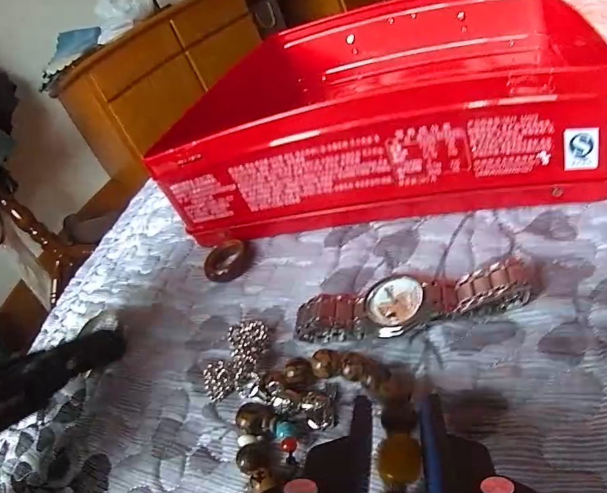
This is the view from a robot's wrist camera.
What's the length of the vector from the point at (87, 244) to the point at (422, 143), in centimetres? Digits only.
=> 155.3
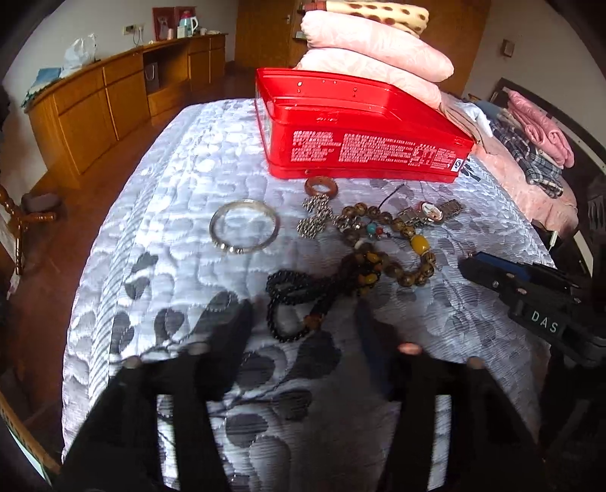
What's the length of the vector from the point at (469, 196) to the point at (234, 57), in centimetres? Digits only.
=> 432.7
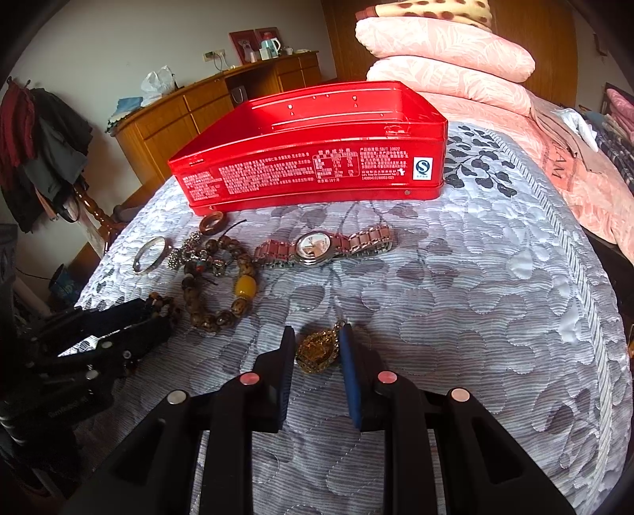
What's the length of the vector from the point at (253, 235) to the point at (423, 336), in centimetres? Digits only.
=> 14.9
